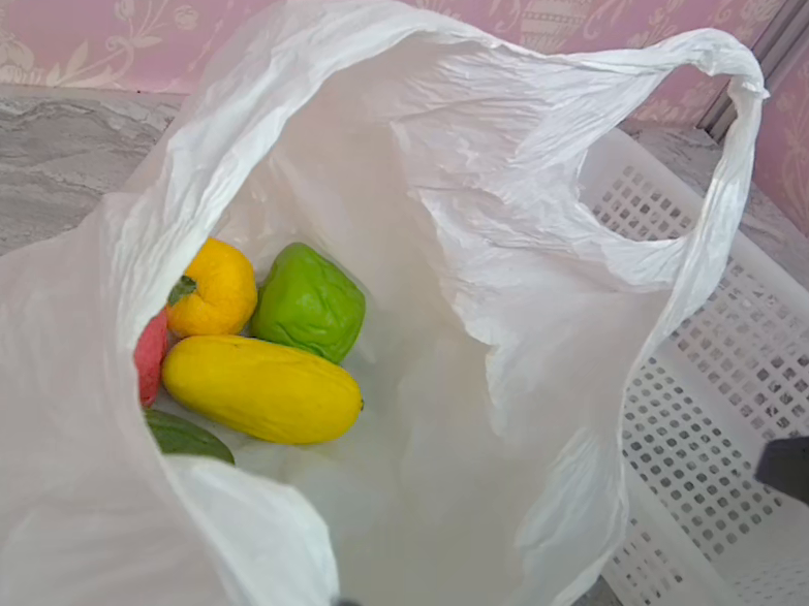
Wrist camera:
**Question:** If you stood in front of the camera, facing it, which way, left or right, would you turn your head to look straight at the fruit at (272, 392)?
**Answer:** right

**Question:** If each half of the frame held a separate inventory, which half's inventory, right or left, would contain the white perforated basket at (761, 371)?
**Answer:** right

